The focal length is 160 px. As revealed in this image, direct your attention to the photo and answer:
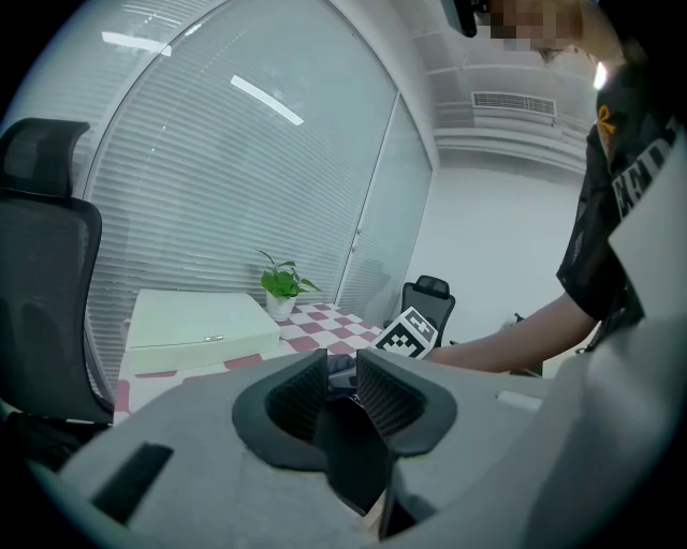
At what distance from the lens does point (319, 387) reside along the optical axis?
0.10 m

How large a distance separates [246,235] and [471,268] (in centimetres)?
191.6

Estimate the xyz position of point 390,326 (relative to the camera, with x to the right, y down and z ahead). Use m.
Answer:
(0.067, 0.077, 0.220)

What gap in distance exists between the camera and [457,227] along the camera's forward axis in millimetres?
1531

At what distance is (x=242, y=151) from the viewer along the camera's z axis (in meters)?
0.39

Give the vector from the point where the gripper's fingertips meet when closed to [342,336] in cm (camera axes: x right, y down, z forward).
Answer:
(-0.9, 17.0, 43.6)

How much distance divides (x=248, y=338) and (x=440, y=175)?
240.0 centimetres

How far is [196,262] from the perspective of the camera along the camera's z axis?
0.40m

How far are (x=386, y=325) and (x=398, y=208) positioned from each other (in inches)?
36.49

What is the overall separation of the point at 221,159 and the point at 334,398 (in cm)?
68.0

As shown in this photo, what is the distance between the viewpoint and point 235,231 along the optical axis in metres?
0.47

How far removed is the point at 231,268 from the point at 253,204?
23.2cm

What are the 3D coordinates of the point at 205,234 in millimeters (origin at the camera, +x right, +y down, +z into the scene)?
(-417, -117, 398)

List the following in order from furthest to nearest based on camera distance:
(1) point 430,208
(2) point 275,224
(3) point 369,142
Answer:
(1) point 430,208
(3) point 369,142
(2) point 275,224

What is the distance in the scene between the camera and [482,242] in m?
1.40

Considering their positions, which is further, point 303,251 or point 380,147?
point 380,147

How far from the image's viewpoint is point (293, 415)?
70 millimetres

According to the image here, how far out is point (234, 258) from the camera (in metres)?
0.49

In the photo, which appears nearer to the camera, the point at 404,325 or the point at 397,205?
the point at 404,325

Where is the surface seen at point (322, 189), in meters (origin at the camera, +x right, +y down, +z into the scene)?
(-0.091, -0.370, 0.665)

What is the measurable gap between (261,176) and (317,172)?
245 millimetres

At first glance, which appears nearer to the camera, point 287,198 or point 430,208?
point 287,198

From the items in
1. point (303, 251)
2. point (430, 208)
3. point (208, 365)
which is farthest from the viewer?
point (430, 208)

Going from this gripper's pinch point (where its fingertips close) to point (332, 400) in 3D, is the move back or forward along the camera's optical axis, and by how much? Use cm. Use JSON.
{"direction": "forward", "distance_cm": 14.6}

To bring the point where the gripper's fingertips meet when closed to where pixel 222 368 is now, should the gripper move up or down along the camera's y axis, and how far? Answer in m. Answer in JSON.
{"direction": "down", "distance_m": 0.136}

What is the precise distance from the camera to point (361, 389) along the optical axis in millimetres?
101

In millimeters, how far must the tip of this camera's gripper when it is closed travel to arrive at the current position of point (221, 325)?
331
